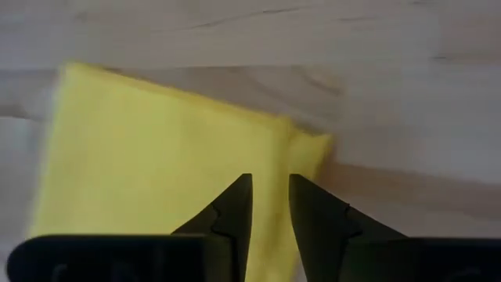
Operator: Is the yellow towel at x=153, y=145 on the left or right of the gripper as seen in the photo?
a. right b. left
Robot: b. left
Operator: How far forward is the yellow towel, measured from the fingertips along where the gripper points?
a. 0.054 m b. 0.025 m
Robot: a. 0.054 m
